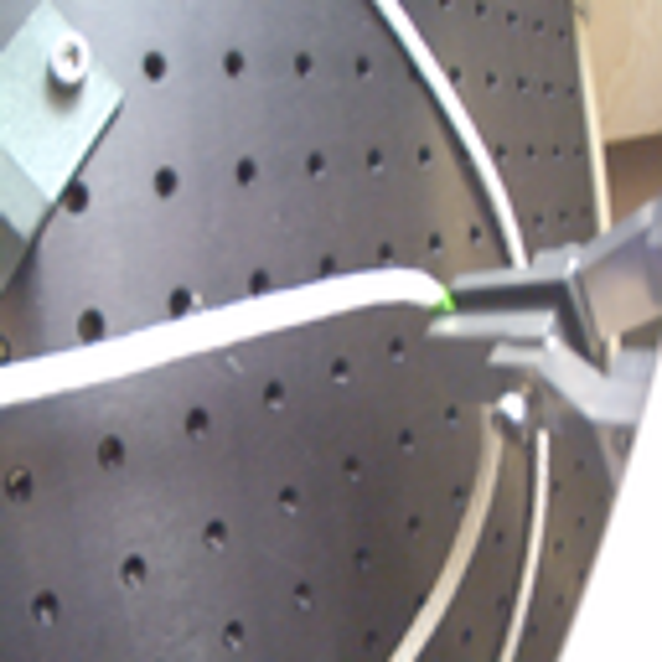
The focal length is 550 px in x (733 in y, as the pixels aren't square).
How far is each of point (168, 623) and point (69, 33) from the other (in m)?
0.120

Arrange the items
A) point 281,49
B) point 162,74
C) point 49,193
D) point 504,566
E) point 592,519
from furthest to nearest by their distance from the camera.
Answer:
point 592,519
point 504,566
point 281,49
point 162,74
point 49,193

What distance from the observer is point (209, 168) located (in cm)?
14.6

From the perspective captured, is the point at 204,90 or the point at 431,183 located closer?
the point at 204,90

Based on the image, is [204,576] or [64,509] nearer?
[64,509]

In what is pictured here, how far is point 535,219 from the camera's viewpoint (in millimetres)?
247

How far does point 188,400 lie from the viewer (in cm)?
14.3

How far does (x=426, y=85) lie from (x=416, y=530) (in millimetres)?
126

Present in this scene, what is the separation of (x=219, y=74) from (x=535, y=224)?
0.162 m

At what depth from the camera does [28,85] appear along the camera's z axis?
114mm

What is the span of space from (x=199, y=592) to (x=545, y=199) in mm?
204

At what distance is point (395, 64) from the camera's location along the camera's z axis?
0.188 meters

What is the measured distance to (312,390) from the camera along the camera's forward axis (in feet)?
0.551

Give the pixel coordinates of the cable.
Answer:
(235, 338)

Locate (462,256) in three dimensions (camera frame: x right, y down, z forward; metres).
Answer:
(0.050, -0.023, 0.210)

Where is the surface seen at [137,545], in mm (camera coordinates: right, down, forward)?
(-53, 42, 134)

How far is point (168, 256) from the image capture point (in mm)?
140

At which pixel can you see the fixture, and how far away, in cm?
(38, 131), 11.6 cm

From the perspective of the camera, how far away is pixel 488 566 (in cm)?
22.2
